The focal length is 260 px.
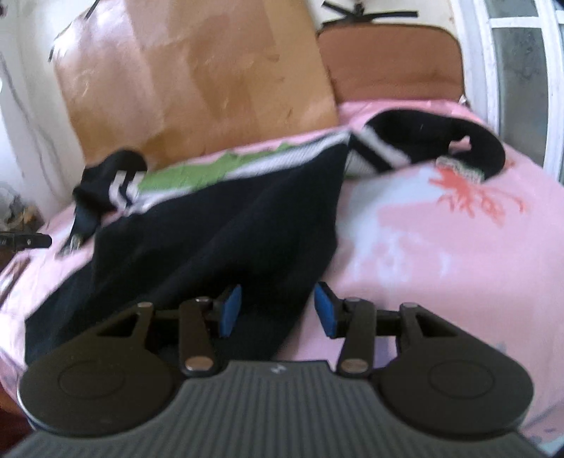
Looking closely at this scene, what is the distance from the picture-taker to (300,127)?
563 millimetres

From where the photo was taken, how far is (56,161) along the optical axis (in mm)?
690

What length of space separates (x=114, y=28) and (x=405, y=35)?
2.451 feet

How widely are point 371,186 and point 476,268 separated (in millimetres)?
162

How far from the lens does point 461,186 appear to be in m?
0.239

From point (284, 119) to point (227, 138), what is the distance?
5.97 inches

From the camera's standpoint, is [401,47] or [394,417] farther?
[401,47]

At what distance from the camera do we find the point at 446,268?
165mm

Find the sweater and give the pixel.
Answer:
[219, 233]

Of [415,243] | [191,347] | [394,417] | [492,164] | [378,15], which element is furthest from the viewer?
[378,15]

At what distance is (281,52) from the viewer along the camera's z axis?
48.2 centimetres

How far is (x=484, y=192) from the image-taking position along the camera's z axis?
217mm

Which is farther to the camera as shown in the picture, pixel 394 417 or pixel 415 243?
pixel 415 243

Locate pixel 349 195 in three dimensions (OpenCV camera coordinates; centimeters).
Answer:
(8.6, -3.3, 28.7)

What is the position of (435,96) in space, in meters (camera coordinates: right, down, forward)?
(0.374, -0.295, 0.463)

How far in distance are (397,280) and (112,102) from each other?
0.809 metres

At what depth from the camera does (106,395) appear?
38mm

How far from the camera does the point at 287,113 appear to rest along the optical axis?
21.86 inches

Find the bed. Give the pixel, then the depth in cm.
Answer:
(441, 247), 18.3 cm
